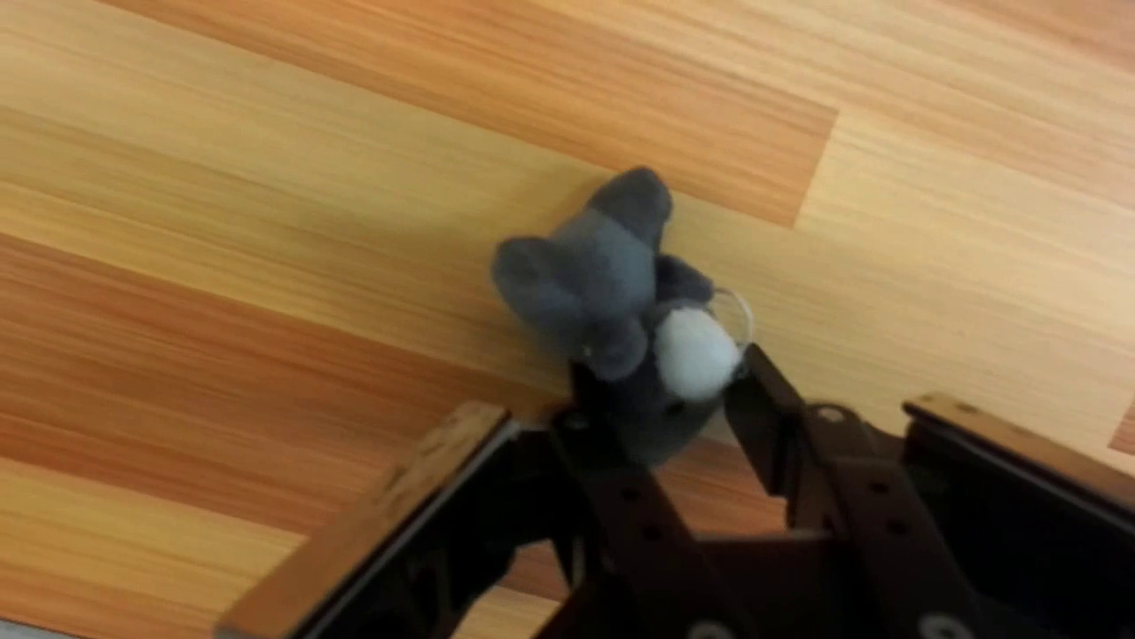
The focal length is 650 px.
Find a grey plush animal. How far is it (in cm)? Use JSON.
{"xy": [577, 276], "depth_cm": 13.3}
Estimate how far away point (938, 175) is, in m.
0.16
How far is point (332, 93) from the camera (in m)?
0.15
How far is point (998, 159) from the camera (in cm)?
16.0
